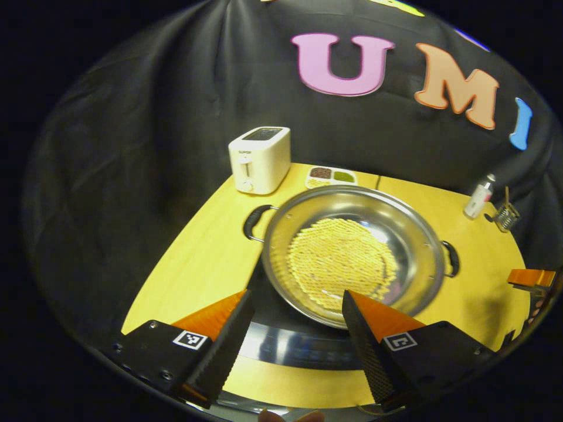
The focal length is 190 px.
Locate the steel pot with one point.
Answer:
(352, 258)

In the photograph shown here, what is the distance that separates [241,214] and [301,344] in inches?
13.58

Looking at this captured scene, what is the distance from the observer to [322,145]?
58.7 centimetres

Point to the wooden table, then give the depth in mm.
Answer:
[199, 264], 339 mm

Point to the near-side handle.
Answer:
(253,221)

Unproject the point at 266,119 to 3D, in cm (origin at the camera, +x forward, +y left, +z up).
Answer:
(57.0, 5.8, 35.3)

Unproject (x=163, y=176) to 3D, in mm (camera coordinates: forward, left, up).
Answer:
(526, 394, 129)

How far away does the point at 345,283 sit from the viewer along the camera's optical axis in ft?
0.841

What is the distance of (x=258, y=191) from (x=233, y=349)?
1.436 ft

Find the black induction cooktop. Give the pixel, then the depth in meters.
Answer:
(287, 342), 0.211 meters

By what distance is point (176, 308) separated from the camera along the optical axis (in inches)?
10.23

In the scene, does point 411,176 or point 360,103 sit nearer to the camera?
point 360,103

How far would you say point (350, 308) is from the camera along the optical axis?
0.113 meters

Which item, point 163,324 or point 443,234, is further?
point 443,234

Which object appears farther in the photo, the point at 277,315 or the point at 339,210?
the point at 339,210

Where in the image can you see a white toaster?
(258, 159)

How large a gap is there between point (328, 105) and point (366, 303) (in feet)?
1.879

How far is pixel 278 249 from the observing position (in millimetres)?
263

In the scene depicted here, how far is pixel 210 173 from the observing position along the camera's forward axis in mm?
690

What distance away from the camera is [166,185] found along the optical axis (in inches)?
21.57

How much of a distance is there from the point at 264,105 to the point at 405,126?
458 millimetres

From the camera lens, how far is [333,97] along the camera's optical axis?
440mm
